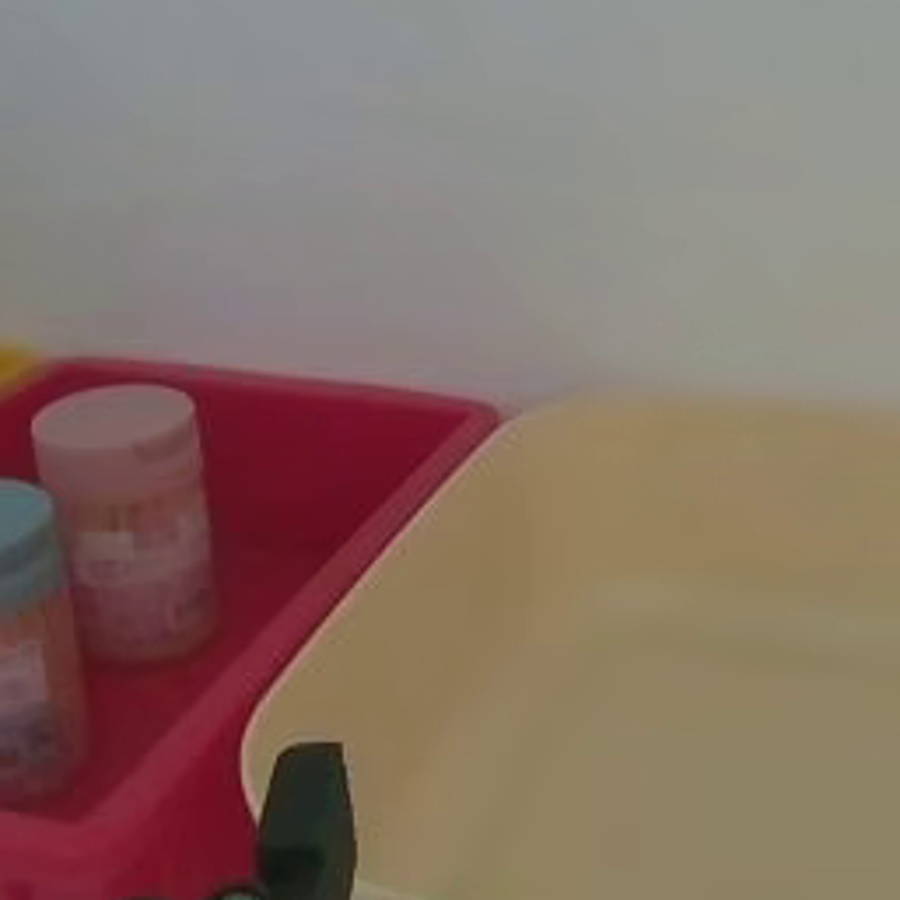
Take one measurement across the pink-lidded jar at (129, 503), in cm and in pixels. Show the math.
Real size: about 8.9 cm
Opposite edges: (106, 386), (160, 657)
Size in pixels = sqrt((160 - 106)^2 + (657 - 386)^2) = 276 px
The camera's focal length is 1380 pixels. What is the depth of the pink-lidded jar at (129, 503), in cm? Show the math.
Distance = focal length * real size / size in pixels = 1380 * 8.9 / 276 = 44.5 cm
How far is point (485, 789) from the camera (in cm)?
39.2
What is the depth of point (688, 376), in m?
0.461
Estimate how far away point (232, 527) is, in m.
0.513
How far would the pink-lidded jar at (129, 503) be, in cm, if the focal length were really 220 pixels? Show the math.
Distance = focal length * real size / size in pixels = 220 * 8.9 / 276 = 7.1 cm
